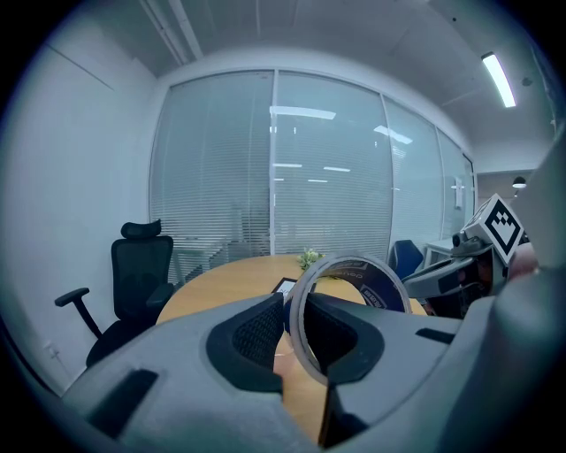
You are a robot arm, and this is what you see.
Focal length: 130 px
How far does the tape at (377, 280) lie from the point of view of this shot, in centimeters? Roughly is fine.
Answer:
11 centimeters
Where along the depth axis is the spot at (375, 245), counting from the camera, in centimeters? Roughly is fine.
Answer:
104 centimeters
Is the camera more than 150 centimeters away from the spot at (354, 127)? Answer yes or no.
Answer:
no
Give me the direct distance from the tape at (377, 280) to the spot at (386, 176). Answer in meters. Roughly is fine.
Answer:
1.26 meters
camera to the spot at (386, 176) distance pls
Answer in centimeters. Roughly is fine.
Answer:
96 centimeters
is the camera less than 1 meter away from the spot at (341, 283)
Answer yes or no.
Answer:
yes
